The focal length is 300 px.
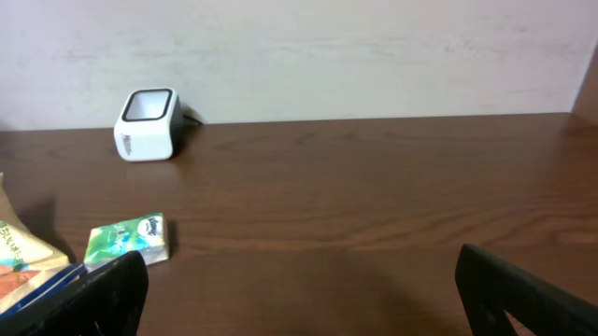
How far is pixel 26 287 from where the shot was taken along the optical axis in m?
0.253

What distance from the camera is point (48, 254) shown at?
0.294 m

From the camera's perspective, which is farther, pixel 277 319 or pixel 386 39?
pixel 386 39

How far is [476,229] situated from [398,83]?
33.2 centimetres

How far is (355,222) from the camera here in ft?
1.142

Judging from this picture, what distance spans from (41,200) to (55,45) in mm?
301

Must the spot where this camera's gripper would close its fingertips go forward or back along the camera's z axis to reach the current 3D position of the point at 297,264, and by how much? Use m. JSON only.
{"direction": "forward", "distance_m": 0.205}

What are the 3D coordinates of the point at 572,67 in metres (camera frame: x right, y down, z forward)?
(0.513, -0.184, 0.558)

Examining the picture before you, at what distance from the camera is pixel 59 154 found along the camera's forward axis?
530 millimetres

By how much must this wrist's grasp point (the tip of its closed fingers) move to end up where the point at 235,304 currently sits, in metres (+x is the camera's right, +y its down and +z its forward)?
(-0.053, 0.086, 0.170)

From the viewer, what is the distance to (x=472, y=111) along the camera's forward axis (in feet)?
1.973

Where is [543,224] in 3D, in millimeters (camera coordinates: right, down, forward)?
(273, 64, 332)

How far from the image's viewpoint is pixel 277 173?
0.447m

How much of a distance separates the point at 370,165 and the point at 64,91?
23.22 inches

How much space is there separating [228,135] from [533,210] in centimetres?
46.9

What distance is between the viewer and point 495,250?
302mm

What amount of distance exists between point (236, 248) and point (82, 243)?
178 millimetres

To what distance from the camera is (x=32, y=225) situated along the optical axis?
0.369 meters

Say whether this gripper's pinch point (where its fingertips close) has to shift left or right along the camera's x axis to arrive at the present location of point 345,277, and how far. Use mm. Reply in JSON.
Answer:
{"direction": "right", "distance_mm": 46}

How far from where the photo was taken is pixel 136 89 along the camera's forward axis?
57.6cm

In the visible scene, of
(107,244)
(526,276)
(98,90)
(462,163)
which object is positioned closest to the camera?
(526,276)

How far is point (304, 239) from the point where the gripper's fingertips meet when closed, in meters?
0.239

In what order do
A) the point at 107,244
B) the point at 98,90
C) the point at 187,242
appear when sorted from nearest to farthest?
1. the point at 107,244
2. the point at 187,242
3. the point at 98,90

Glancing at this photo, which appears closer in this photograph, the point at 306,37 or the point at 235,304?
the point at 235,304

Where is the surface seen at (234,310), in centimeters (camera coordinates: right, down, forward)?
(-5.3, 12.4, 26.0)

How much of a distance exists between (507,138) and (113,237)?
0.589 meters

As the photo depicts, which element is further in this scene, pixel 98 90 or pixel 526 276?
pixel 98 90
